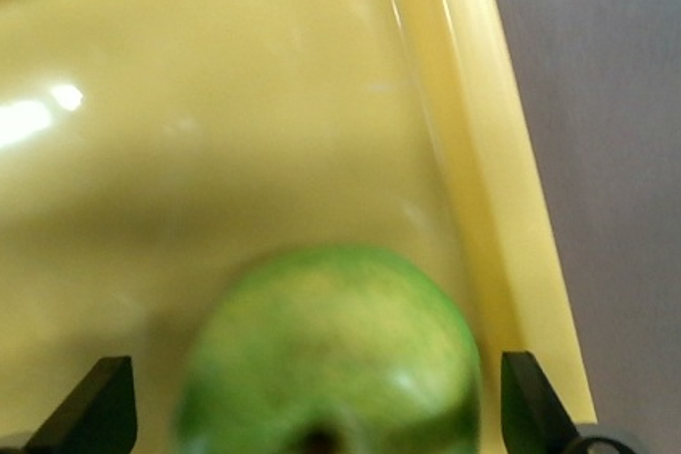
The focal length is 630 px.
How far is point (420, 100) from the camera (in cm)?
18.7
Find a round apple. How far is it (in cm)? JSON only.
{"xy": [332, 401], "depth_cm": 13.3}
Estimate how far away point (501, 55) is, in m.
0.159
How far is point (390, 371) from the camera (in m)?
0.136
